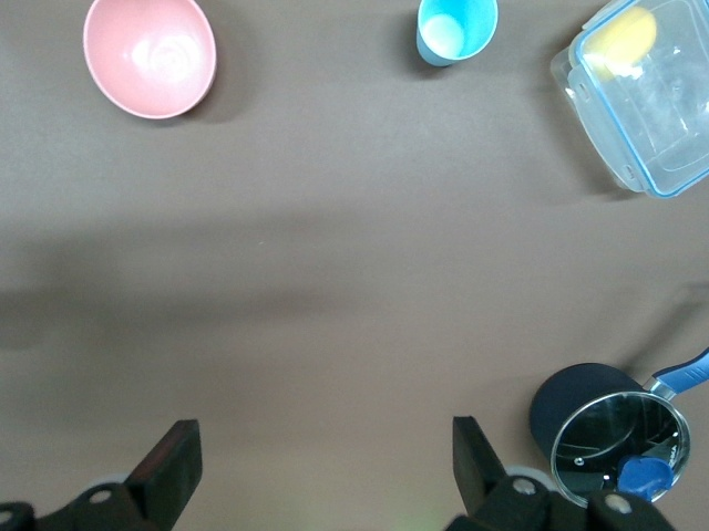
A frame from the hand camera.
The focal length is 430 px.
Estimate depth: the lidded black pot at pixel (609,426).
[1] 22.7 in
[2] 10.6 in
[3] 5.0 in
[1] 22.7 in
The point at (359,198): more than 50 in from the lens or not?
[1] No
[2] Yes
[1] No
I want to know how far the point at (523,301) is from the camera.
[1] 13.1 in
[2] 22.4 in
[2] 22.4 in
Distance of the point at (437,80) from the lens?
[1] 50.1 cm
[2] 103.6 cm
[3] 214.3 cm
[1] 50.1 cm
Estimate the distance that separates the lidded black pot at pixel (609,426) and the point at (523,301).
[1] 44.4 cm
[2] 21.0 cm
[2] 21.0 cm
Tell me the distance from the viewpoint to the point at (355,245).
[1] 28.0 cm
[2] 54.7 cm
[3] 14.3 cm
[2] 54.7 cm
